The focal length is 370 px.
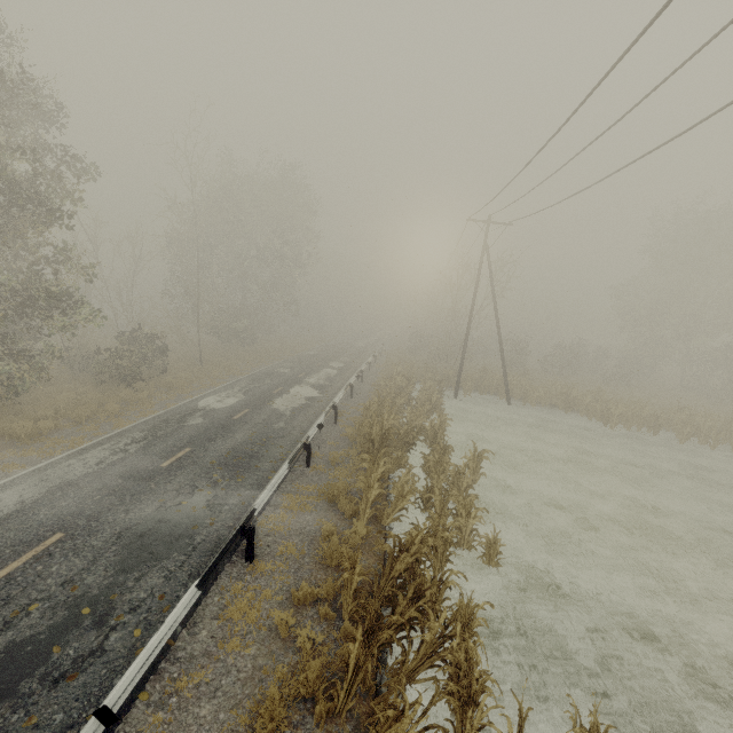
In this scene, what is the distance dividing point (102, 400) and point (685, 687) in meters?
22.6

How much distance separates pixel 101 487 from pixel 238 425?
6.04 meters

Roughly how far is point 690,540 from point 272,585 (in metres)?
13.1

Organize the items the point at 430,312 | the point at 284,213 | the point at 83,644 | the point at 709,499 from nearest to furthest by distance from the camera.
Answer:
the point at 83,644
the point at 709,499
the point at 284,213
the point at 430,312

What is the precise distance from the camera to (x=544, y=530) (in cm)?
1166

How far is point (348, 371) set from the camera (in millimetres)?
30766

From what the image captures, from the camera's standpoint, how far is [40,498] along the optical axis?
31.6 feet

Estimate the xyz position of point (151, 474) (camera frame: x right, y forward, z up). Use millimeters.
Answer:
(-6601, 11266, -3327)

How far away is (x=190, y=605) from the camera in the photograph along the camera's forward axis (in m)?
6.34

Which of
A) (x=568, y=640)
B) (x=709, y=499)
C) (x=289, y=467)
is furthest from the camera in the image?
(x=709, y=499)

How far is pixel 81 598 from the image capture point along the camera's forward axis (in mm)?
6754

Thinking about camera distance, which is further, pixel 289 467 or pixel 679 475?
pixel 679 475

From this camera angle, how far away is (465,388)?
26.8 metres

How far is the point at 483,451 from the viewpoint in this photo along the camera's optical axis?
1330 centimetres

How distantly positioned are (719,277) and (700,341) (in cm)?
851

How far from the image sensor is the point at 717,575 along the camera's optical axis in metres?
10.2

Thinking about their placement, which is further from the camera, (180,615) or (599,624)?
(599,624)

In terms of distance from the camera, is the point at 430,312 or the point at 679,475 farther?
the point at 430,312

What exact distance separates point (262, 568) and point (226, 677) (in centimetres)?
234
